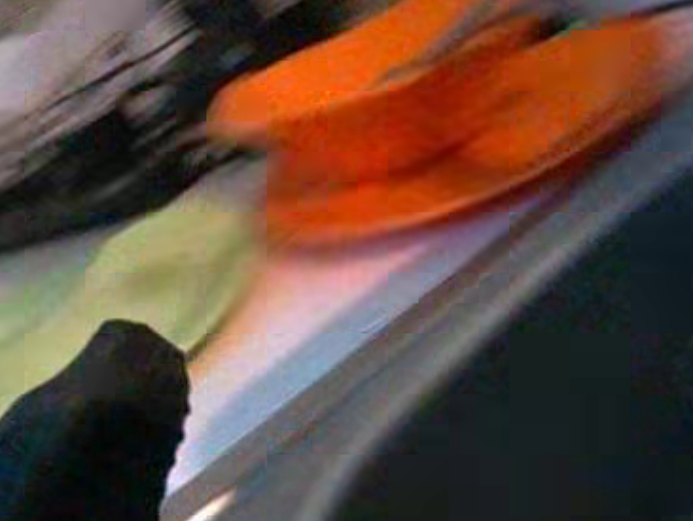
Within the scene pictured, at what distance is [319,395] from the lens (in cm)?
24.4

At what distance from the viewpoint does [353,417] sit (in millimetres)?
226

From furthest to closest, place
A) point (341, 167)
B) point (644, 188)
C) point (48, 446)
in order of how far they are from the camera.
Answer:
point (341, 167) > point (644, 188) > point (48, 446)

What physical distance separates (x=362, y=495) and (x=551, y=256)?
0.110 meters

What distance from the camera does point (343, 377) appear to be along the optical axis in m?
0.247

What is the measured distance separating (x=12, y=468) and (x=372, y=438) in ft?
0.526

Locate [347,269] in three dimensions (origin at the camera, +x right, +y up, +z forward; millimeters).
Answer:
(0, -4, 315)

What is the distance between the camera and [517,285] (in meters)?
0.259

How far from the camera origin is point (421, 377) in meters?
0.234

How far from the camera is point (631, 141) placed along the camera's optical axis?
12.32 inches

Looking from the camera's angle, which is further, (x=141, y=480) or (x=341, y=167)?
(x=341, y=167)

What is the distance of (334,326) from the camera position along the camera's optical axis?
27.9 centimetres

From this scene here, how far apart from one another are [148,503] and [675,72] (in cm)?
33.2

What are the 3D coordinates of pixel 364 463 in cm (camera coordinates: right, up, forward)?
(0.5, -5.8, 21.6)

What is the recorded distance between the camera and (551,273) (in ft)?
0.857

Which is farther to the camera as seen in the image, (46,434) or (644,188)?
(644,188)

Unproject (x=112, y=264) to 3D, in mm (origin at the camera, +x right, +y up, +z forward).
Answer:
(-129, -2, 428)

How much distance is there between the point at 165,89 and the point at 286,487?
43.1 centimetres

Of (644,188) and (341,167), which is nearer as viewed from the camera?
(644,188)

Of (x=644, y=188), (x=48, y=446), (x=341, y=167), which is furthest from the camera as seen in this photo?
(x=341, y=167)

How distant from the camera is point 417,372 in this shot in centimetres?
23.5

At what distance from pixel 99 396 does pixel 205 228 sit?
0.347 meters

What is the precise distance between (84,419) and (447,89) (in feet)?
0.971
